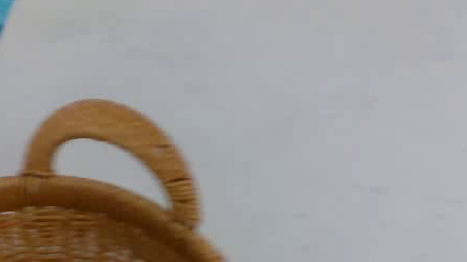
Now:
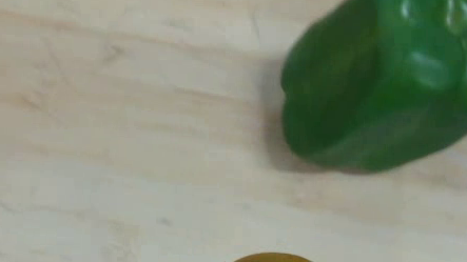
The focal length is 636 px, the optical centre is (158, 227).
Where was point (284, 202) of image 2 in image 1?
out of view
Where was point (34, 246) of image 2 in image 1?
out of view
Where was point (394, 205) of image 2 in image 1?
out of view
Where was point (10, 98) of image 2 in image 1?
out of view
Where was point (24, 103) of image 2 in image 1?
out of view
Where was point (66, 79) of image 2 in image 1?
out of view
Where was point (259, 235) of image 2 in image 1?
out of view
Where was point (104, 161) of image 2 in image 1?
out of view
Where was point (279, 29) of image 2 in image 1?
out of view
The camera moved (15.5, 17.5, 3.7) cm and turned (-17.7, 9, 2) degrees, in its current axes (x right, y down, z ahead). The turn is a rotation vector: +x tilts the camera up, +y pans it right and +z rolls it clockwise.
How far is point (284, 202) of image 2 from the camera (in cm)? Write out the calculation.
Match in image 1: out of view, so can't triangulate
Estimated depth ≈ 28.4 cm
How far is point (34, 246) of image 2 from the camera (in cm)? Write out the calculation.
Match in image 1: out of view, so can't triangulate
Estimated depth ≈ 27.6 cm
